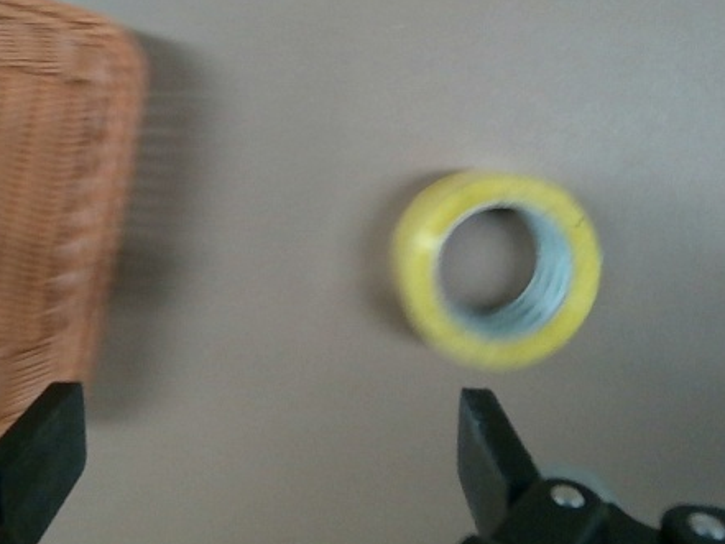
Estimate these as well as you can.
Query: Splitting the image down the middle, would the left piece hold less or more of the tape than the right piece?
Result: less
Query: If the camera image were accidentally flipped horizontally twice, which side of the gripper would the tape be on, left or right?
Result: right
